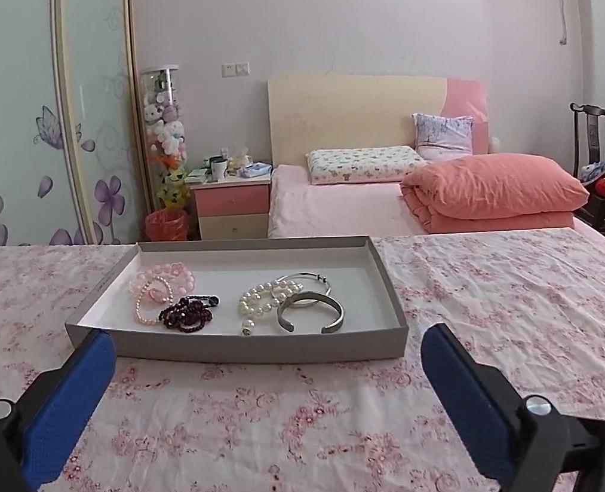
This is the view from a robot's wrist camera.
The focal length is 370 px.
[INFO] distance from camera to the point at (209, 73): 2090 millimetres
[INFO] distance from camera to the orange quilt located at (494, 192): 1152 millimetres
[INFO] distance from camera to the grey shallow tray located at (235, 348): 300 millimetres
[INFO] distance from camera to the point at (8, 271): 467 millimetres
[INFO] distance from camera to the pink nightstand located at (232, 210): 2077 millimetres
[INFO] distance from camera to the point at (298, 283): 419 millimetres
